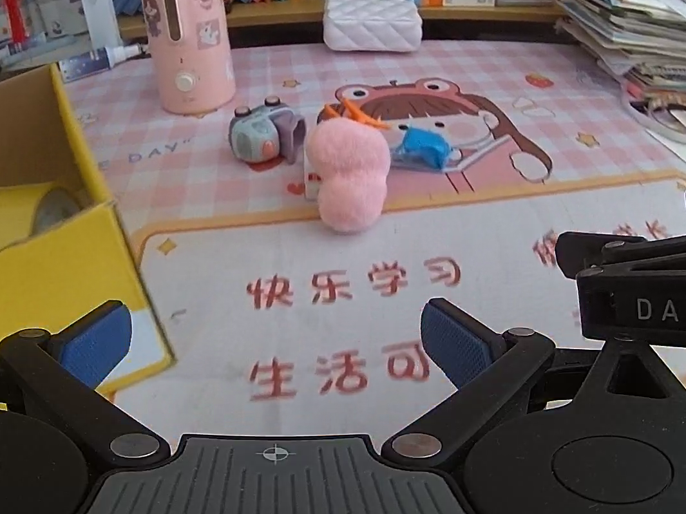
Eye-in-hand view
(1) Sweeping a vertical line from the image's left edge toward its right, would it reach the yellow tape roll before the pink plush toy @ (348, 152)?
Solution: Yes
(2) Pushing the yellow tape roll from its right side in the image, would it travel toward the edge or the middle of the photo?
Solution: The edge
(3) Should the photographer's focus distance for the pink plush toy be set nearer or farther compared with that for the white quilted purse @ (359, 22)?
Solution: Nearer
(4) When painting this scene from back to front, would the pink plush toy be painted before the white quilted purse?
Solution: No
